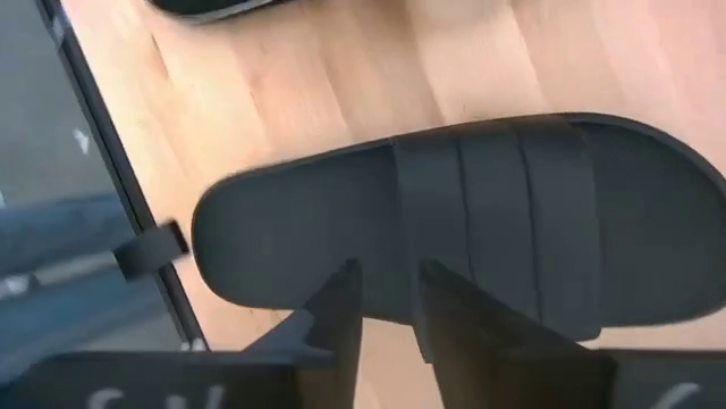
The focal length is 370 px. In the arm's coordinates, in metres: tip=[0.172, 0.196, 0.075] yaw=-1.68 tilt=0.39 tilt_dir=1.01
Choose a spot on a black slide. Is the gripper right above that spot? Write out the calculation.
Black slide: pixel (477, 222)
Going straight down, the gripper lands at: (423, 233)
Gap right in the picture: about 0.020 m
Gap up in the picture: about 0.006 m
Picture right, in the arm's axes = (cos(yaw), sin(yaw)) = (cos(-1.68), sin(-1.68)) = (-0.109, -0.994)
Picture up, in the arm's axes = (-sin(yaw), cos(yaw)) = (0.994, -0.109)
Move = gap right * picture right + gap up * picture up = 0.020 * (-0.109, -0.994) + 0.006 * (0.994, -0.109) = (0.004, -0.021) m
Target = tip + move = (0.172, 0.196) + (0.004, -0.021) = (0.176, 0.175) m
Length of the move = sqrt(0.004^2 + (-0.021)^2) = 0.021 m
Lined up (within 0.02 m)? 0.021 >= 0.02, so no
